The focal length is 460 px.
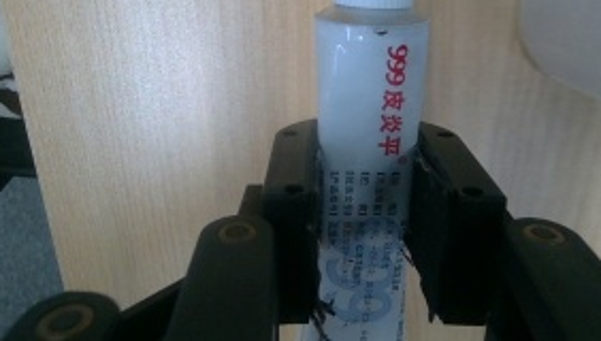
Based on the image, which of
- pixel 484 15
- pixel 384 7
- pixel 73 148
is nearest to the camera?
pixel 384 7

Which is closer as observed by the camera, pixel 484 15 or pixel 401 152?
pixel 401 152

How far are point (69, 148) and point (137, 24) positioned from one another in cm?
5.5

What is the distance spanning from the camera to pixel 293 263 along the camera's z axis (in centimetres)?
8.0

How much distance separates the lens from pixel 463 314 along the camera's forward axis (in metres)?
0.083

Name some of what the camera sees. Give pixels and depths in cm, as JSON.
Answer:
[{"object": "small white tube", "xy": [371, 99], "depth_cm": 8.4}]

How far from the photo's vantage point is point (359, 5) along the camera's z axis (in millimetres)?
82

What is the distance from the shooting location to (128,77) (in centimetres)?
16.5

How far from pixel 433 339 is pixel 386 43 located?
166 millimetres

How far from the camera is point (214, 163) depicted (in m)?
0.177

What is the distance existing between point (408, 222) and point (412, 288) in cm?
11.2

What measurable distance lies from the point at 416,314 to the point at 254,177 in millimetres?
93

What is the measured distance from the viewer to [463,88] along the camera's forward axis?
6.46 inches

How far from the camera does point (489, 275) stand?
3.13 inches

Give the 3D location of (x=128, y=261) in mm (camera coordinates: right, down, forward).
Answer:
(-70, 37, 194)

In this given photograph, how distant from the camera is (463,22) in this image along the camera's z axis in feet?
0.509

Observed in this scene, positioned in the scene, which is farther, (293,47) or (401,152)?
(293,47)

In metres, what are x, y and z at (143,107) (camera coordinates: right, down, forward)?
(-0.057, -0.023, 0.169)
